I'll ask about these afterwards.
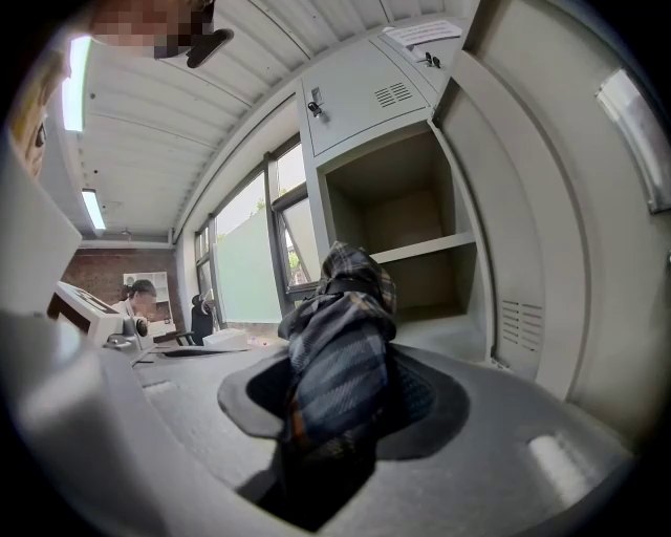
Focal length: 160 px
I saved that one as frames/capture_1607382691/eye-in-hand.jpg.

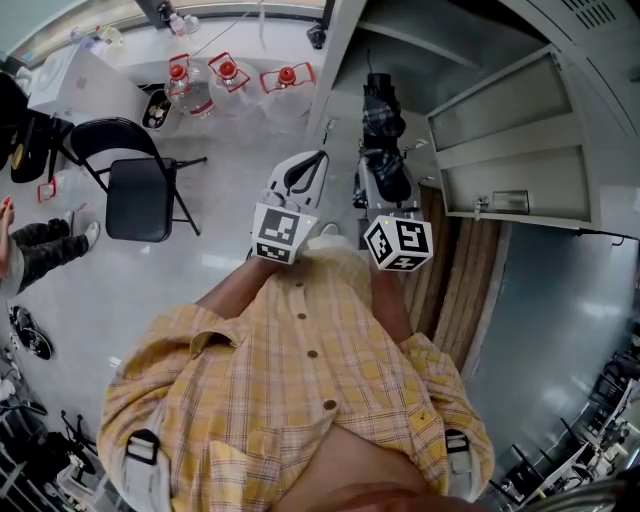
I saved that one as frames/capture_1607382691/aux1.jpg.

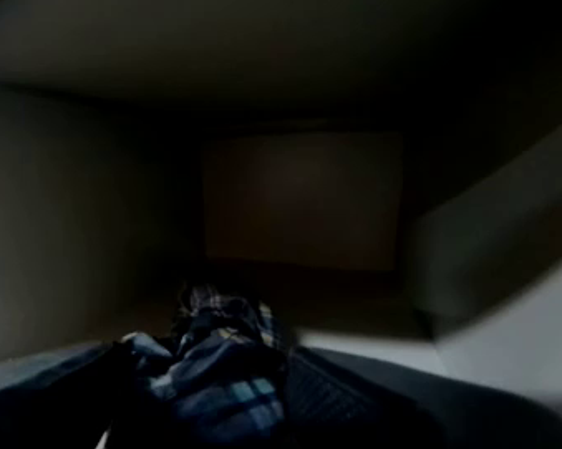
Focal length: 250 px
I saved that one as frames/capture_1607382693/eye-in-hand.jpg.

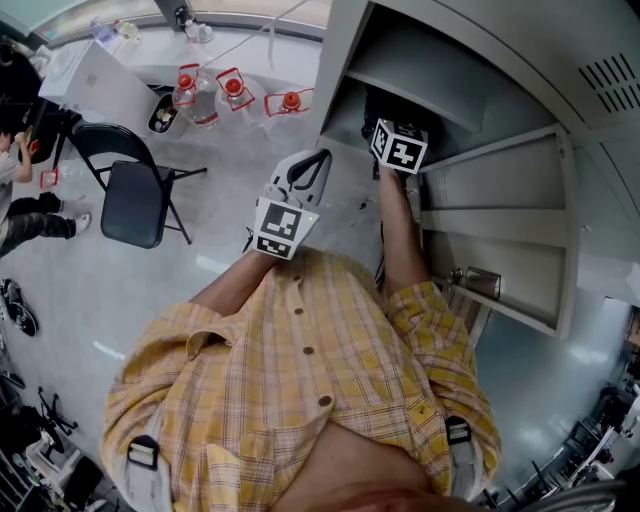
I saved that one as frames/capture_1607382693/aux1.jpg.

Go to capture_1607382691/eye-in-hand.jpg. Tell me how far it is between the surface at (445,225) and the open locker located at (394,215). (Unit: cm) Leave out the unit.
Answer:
21.4
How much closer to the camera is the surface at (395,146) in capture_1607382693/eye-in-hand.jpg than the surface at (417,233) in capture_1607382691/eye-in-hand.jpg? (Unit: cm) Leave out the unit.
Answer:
23.8
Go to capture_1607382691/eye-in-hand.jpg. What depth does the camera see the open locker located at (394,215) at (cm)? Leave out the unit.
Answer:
63.6
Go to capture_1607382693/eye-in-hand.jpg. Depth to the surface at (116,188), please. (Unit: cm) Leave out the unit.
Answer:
21.1
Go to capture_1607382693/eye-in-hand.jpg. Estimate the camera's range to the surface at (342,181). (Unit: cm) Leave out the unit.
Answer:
38.3
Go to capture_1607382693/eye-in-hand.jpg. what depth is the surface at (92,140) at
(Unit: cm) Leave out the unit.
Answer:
17.4
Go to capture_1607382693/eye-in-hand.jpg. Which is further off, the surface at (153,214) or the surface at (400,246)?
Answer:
surface at (400,246)
